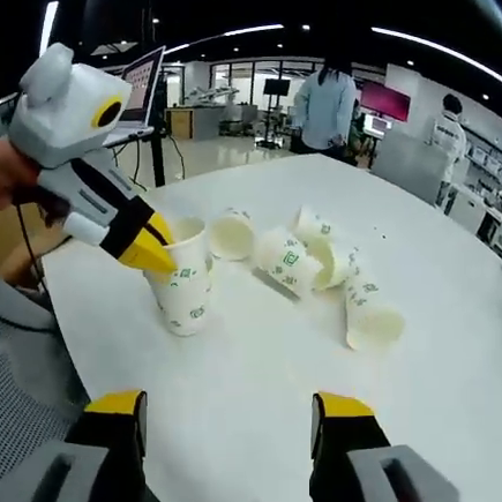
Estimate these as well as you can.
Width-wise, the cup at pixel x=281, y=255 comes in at 5.8cm.
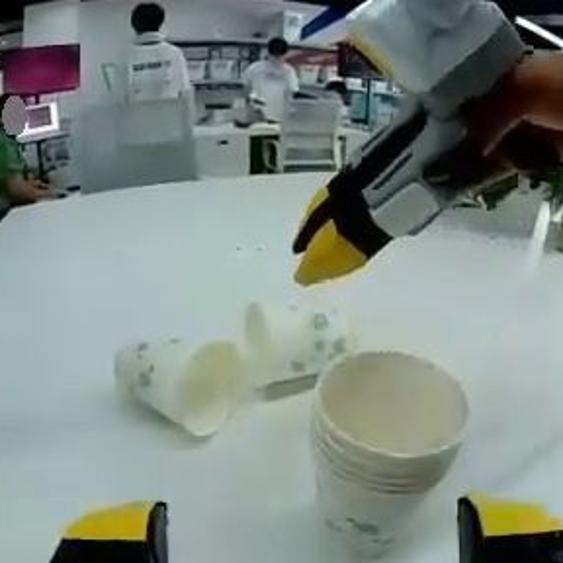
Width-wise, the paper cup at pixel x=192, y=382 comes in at 6.0cm.
